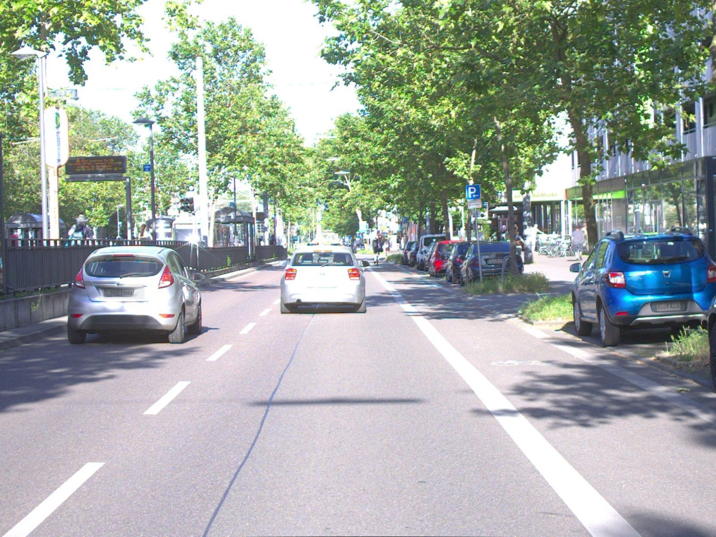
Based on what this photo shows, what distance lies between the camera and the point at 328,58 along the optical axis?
27.6m

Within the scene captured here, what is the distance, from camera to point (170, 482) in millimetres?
9688

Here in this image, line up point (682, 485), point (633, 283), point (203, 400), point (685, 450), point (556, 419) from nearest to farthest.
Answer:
point (682, 485), point (685, 450), point (556, 419), point (203, 400), point (633, 283)

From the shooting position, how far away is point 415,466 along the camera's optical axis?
10391mm

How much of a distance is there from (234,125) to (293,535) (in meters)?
64.1

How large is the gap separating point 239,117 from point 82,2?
128ft

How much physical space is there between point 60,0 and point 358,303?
8812 mm

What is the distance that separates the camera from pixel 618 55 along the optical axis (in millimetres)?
24195

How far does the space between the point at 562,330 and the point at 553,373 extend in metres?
8.41

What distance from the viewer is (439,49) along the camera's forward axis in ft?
89.8

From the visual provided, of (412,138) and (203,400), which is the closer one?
(203,400)

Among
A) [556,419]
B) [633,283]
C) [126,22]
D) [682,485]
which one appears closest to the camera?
[682,485]

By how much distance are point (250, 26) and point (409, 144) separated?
11.3 metres

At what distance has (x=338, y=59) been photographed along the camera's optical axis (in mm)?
27537

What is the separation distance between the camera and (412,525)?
828cm

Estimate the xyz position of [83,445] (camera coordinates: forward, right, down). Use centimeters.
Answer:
(1128, -202, 129)

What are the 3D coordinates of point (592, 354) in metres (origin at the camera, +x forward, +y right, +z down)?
(20.35, 3.11, 1.13)

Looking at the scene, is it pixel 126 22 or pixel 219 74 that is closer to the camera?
pixel 126 22

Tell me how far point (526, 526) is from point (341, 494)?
4.75 ft

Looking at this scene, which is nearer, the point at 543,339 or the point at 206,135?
the point at 543,339

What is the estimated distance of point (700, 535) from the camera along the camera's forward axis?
797cm

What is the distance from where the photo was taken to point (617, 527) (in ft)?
26.7

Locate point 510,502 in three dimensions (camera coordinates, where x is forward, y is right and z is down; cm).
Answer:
(886, 88, 134)
